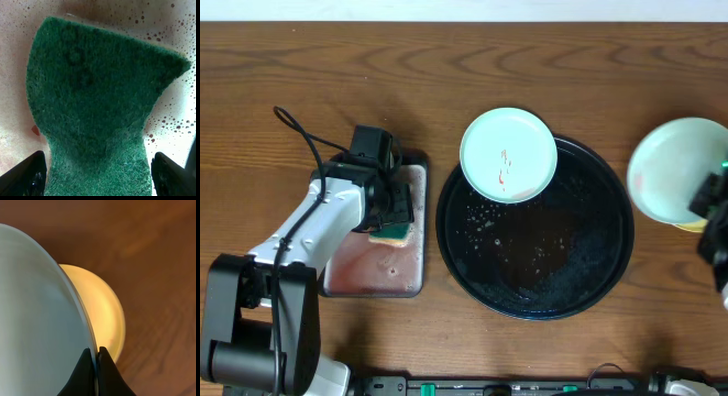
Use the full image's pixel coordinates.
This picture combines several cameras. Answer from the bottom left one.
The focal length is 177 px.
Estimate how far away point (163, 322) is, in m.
0.273
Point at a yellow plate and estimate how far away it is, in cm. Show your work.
Location: (105, 314)
Edges: (82, 268), (120, 352)
Span in the image = √((120 − 82)² + (352 − 268)²) = 92 px
Physical span ≈ 13.5 cm
Distance = focal length × physical span ÷ span in the image = 177 × 13.5 ÷ 92 = 26.0 cm
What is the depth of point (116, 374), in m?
0.065
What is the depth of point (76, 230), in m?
0.327
